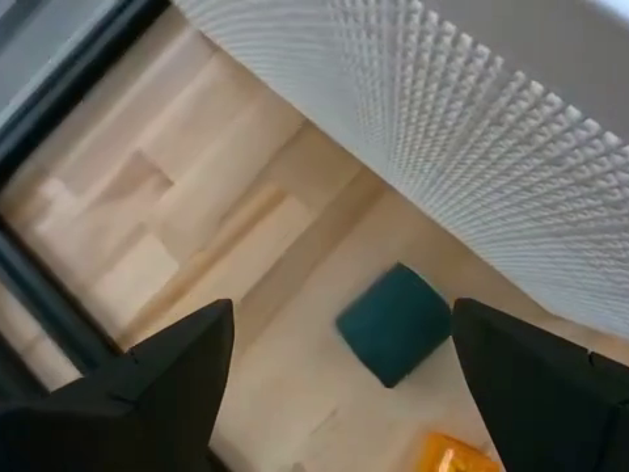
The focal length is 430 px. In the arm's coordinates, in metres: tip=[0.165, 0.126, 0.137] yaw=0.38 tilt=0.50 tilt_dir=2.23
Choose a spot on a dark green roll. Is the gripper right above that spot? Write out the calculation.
Dark green roll: at (395, 324)
Going straight down, the gripper lands at: (360, 304)
Offset right in the picture ≈ 0.017 m
Offset up in the picture ≈ -0.010 m
Picture right, in the arm's axes = (cos(yaw), sin(yaw)) = (cos(0.38), sin(0.38)) = (0.929, 0.371)
Picture up, in the arm's axes = (-sin(yaw), cos(yaw)) = (-0.371, 0.929)
Move = offset right · picture right + offset up · picture up = 0.017 · (0.929, 0.371) + (-0.010) · (-0.371, 0.929) = (0.020, -0.003) m
New position = tip + move = (0.165, 0.126) + (0.020, -0.003) = (0.185, 0.123) m
Distance to move = √(0.020² + (-0.003)²) = 0.02022 m
Lined up (within 0.02 m)? 0.02022 ≥ 0.02, so no
